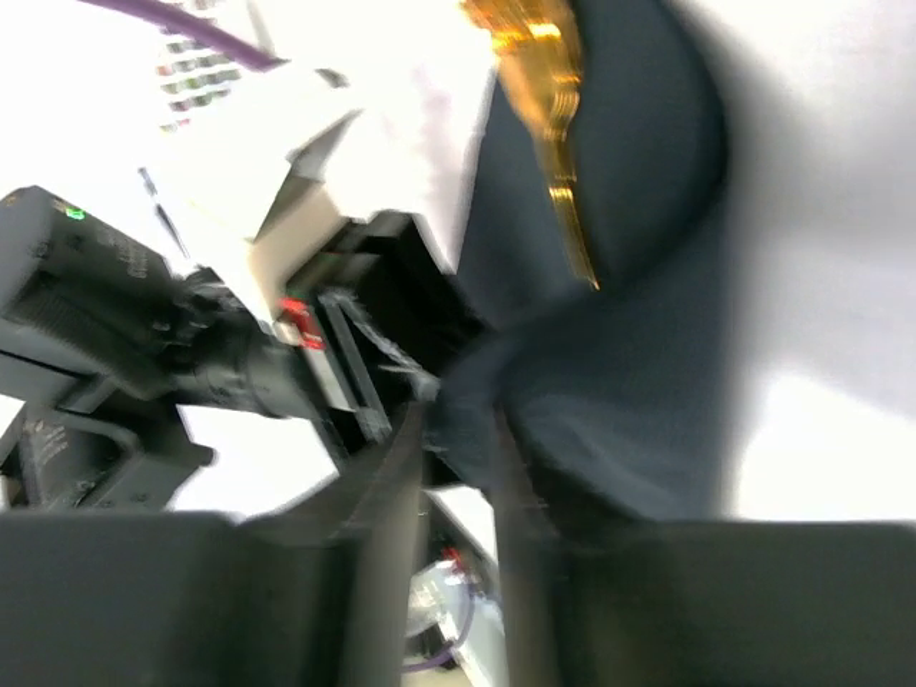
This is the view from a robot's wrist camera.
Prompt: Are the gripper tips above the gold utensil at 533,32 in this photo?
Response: No.

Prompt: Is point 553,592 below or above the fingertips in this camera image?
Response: Below.

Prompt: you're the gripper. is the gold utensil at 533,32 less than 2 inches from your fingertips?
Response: No.

